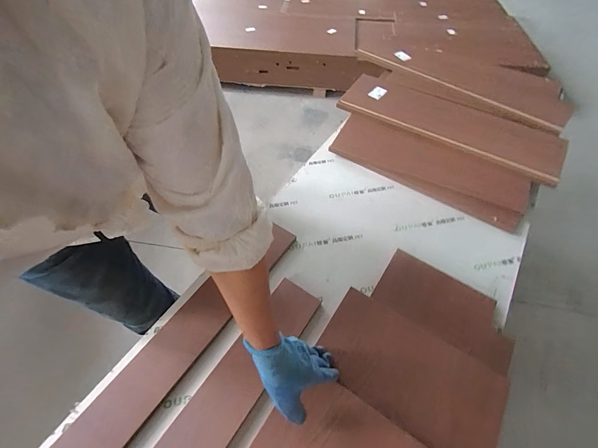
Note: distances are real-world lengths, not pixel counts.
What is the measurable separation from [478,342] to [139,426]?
0.643m

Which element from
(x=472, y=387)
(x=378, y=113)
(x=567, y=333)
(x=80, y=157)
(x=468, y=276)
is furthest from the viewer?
(x=567, y=333)

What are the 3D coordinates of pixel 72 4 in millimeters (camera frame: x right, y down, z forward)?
(-89, -86, 112)

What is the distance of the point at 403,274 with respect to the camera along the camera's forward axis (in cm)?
69.8

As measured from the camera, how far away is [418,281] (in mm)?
686

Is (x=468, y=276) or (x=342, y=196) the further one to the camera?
(x=342, y=196)

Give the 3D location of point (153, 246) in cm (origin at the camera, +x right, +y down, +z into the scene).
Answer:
(-63.9, 9.6, 129.3)

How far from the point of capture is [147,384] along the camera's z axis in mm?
577

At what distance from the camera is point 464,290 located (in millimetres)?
677

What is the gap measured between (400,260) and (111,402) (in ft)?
2.174

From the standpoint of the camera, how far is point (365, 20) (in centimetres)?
220.8

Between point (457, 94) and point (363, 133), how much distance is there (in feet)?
1.260

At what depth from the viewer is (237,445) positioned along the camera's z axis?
1.641ft

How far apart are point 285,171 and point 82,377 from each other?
1296 mm

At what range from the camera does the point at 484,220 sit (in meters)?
0.824

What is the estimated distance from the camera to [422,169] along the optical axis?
2.909 feet

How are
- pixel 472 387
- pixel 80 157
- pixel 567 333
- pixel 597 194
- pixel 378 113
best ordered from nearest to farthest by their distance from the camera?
pixel 80 157, pixel 472 387, pixel 378 113, pixel 567 333, pixel 597 194

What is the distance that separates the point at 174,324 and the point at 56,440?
9.96 inches

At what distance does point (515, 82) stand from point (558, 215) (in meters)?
0.810

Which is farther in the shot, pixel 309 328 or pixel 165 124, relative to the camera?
pixel 309 328

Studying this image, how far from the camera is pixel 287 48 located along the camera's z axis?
2078mm

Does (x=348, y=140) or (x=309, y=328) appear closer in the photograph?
(x=309, y=328)

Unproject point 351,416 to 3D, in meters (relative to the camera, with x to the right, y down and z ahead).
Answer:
(0.083, 0.310, 0.497)
